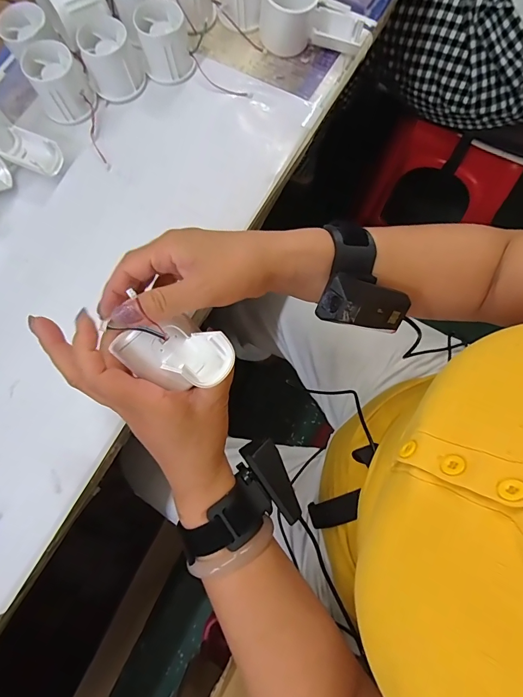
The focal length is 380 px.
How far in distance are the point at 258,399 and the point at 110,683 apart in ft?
2.25

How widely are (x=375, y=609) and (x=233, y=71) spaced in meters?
0.51

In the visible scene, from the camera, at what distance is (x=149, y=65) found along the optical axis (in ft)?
1.36

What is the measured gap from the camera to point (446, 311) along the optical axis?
333 mm

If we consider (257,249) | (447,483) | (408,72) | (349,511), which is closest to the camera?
(447,483)

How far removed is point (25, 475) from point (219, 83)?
443 mm

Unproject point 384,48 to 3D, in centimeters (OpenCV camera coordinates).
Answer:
(21.1, -51.5, 64.5)

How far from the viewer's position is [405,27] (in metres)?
0.60

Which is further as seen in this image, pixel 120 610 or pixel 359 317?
pixel 120 610

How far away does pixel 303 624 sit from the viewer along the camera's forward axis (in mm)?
258

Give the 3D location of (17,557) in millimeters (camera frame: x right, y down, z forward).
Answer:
(-198, 170, 305)

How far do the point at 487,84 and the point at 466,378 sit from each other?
1.987 ft

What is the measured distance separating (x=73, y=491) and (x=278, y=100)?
1.470 feet

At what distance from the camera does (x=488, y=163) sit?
29.25 inches

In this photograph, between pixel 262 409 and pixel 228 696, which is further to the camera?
pixel 262 409

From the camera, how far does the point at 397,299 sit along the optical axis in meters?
0.28

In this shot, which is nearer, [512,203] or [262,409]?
[262,409]

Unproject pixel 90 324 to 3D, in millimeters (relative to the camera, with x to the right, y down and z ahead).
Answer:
(-109, -15, 240)

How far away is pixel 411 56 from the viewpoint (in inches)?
24.34

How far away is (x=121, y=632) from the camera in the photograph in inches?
31.95

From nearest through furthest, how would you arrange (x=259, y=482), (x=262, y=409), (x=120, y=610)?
(x=259, y=482) < (x=120, y=610) < (x=262, y=409)

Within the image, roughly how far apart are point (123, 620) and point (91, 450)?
0.73m

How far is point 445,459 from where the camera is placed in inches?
8.47
